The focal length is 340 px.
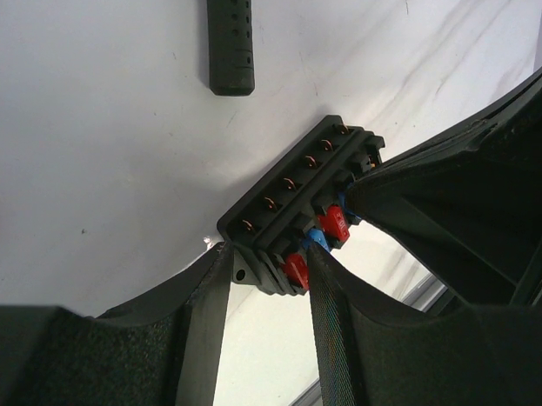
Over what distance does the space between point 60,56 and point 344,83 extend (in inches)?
5.77

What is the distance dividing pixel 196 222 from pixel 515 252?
11.7 cm

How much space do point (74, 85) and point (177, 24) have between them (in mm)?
45

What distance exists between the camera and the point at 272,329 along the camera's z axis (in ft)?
0.64

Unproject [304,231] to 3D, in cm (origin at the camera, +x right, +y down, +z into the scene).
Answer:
(1.5, 1.2, 14.8)

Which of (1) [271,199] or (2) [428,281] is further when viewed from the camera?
(2) [428,281]

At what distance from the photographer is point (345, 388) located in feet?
0.23

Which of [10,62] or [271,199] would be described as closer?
[10,62]

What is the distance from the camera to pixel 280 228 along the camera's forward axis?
0.15m

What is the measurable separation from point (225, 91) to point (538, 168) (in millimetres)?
104

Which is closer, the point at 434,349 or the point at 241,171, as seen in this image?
the point at 434,349

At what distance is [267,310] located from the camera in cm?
19.0

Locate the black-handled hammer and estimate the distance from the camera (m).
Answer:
(231, 43), 0.130 m

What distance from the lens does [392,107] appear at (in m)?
0.24

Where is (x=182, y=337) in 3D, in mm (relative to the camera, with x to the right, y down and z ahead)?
(-18, 28, 70)

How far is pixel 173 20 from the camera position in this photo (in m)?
0.13

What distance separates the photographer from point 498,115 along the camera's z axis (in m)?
0.10

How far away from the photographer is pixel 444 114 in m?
0.30
